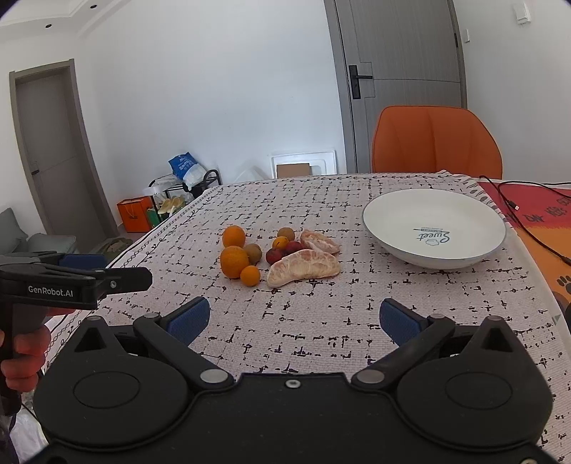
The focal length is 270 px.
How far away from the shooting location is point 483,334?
0.216ft

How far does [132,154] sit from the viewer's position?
212.3 cm

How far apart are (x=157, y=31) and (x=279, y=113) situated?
1.335 m

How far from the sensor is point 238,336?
9.68 inches

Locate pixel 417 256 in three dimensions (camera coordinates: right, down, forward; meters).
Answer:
(0.129, 0.022, 0.256)

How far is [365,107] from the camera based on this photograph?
1.561 metres

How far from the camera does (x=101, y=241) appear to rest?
7.591 ft

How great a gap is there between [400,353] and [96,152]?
3008 mm

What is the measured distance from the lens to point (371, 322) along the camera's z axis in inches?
9.37

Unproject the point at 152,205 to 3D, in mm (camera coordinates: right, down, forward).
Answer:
(-1294, -272, 2194)

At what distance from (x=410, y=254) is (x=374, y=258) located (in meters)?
0.069

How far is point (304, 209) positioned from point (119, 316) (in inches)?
13.74

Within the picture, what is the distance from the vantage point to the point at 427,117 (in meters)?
0.767

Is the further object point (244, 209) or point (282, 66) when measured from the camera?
point (282, 66)

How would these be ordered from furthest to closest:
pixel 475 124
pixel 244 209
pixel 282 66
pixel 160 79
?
pixel 160 79, pixel 282 66, pixel 475 124, pixel 244 209

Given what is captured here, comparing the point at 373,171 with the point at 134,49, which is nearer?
the point at 373,171

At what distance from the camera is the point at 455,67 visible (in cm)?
124.3

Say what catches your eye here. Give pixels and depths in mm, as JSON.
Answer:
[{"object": "large peeled citrus segment", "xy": [303, 268], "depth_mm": 312}, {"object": "white bowl", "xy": [433, 228], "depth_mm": 353}]
